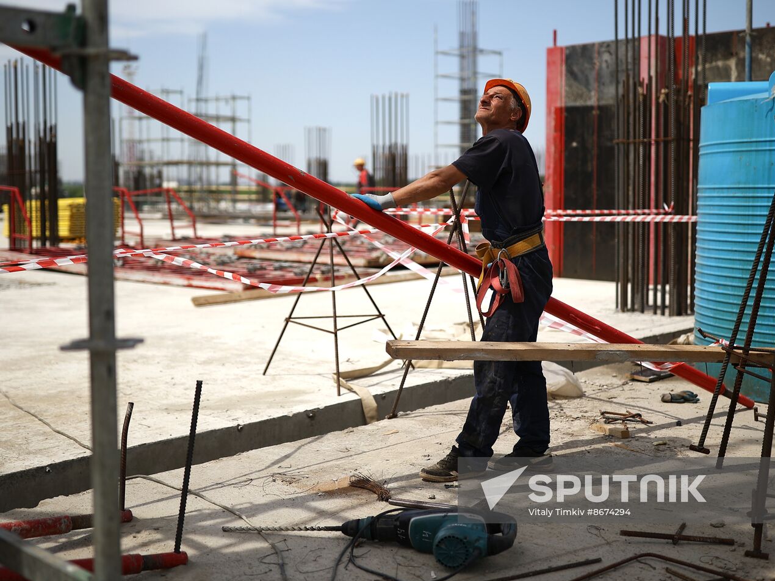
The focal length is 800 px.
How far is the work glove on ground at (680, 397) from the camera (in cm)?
582.8
